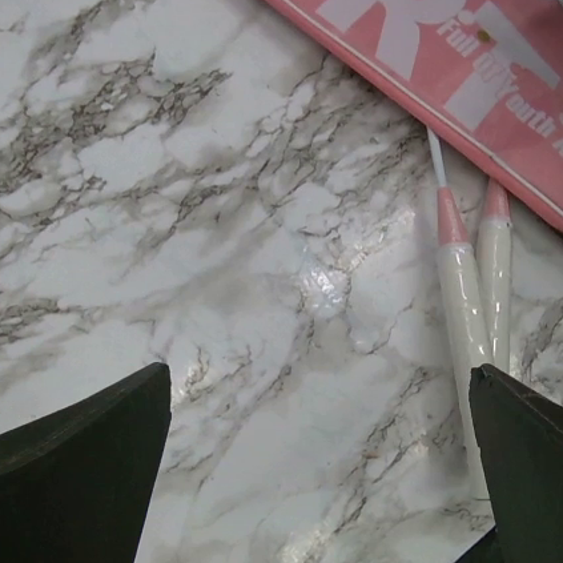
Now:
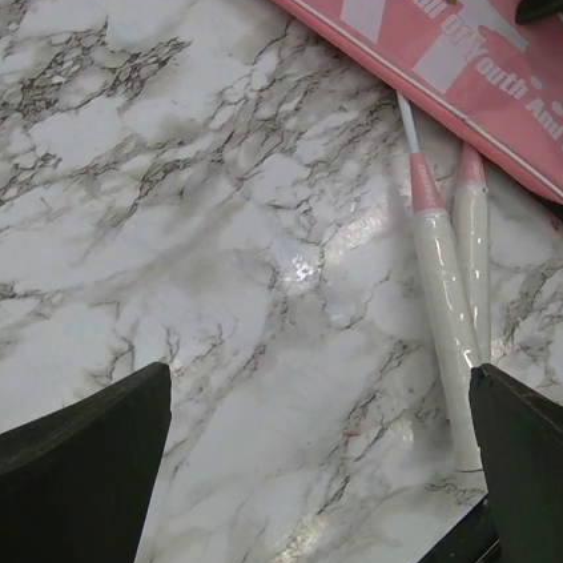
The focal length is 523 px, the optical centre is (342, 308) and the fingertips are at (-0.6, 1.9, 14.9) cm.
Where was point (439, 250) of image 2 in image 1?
[462, 283]
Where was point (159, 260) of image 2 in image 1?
[193, 281]
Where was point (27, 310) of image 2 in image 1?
[68, 325]
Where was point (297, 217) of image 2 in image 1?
[326, 244]
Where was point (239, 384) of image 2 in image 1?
[264, 403]
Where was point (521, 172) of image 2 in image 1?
[544, 209]
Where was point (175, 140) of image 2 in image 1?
[213, 167]
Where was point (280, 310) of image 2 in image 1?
[306, 334]
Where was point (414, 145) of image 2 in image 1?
[442, 179]
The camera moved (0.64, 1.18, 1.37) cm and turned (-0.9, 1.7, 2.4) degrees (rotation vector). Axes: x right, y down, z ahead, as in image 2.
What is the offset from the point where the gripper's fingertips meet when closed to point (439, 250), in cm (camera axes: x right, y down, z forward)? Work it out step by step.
Same point in image 1: (462, 283)
Lens distortion: small
Corrected for the turn = (462, 283) rotated by (0.9, -1.7, -2.4) degrees = (445, 270)
Shift in y = 270 - 250 = 20 px
Pixels from centre = 270 - 308 = -38 px
Depth = (focal length · move down - pixels from centre · move ahead) / shift = (523 · 1.18 - (-38) · 1.37) / 20 = (617.14 - (-52.06)) / 20 = 669.2 / 20 = 33.5 cm
Right of the camera = (x - centre x) · depth / focal length = (439 - 342) · 33.5 / 523 = 6.2 cm
Down from the camera = (y - centre y) · depth / focal length = (250 - 308) · 33.5 / 523 = -3.7 cm
From the fingertips = (right, down, depth) - fingertips = (6.2, -3.7, 33.5) - (-0.6, 1.9, 14.9) = (6.8, -5.6, 18.6) cm
Between the fingers? no
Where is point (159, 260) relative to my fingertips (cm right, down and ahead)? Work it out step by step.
Same point in image 1: (193, 281)
Lens distortion: small
Corrected for the turn = (193, 281) rotated by (0.9, -1.7, -2.4) degrees = (175, 279)
Shift in y = 279 - 260 = 19 px
Pixels from centre = 279 - 308 = -29 px
Depth = (focal length · move down - pixels from centre · move ahead) / shift = (523 · 1.18 - (-29) · 1.37) / 19 = (617.14 - (-39.73)) / 19 = 656.87 / 19 = 34.6 cm
Right of the camera = (x - centre x) · depth / focal length = (159 - 342) · 34.6 / 523 = -12.1 cm
Down from the camera = (y - centre y) · depth / focal length = (260 - 308) · 34.6 / 523 = -3.2 cm
From the fingertips = (right, down, depth) - fingertips = (-12.1, -3.2, 34.6) - (-0.6, 1.9, 14.9) = (-11.5, -5.1, 19.7) cm
Between the fingers? no
